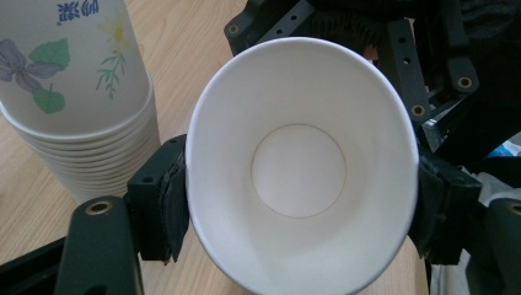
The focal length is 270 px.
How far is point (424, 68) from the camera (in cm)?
12.4
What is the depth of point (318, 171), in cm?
11.7
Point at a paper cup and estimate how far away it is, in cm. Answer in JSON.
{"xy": [302, 154], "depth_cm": 11.9}
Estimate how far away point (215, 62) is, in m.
0.336
